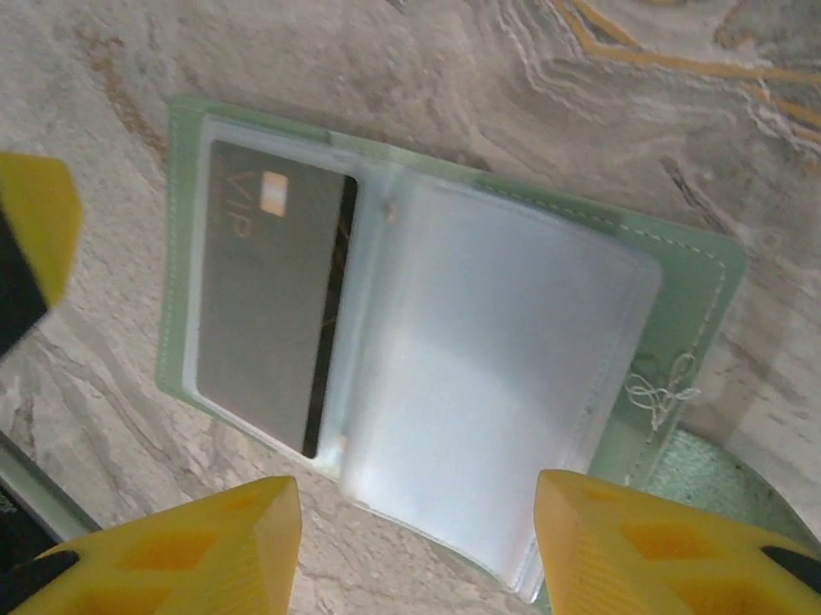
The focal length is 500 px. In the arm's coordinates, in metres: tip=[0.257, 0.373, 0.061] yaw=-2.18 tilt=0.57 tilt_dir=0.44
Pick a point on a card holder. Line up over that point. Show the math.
Card holder: at (436, 359)
Where the gripper would land: (496, 419)
Error right in the picture ≈ -0.018 m
Error up in the picture ≈ 0.015 m
Picture right, in the arm's axes = (cos(yaw), sin(yaw)) = (cos(-2.18), sin(-2.18)) = (-0.572, -0.820)
Picture up, in the arm's axes = (-sin(yaw), cos(yaw)) = (0.820, -0.572)
Move = error right × picture right + error up × picture up = -0.018 × (-0.572, -0.820) + 0.015 × (0.820, -0.572) = (0.023, 0.006) m
Goal = tip + move = (0.257, 0.373) + (0.023, 0.006) = (0.280, 0.379) m
Distance to move = √(0.023² + 0.006²) = 0.024 m
Lined up before moving (within 0.02 m)? 0.024 ≥ 0.02, so no
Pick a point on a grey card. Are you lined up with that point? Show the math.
Grey card: at (263, 301)
Where the gripper would land: (496, 419)
Error right in the picture ≈ -0.079 m
Error up in the picture ≈ 0.026 m
Picture right, in the arm's axes = (cos(yaw), sin(yaw)) = (cos(-2.18), sin(-2.18)) = (-0.572, -0.820)
Picture up, in the arm's axes = (-sin(yaw), cos(yaw)) = (0.820, -0.572)
Move = error right × picture right + error up × picture up = -0.079 × (-0.572, -0.820) + 0.026 × (0.820, -0.572) = (0.067, 0.050) m
Goal = tip + move = (0.257, 0.373) + (0.067, 0.050) = (0.324, 0.423) m
Distance to move = √(0.067² + 0.050²) = 0.084 m
Lined up (within 0.02 m)? 0.084 ≥ 0.02, so no
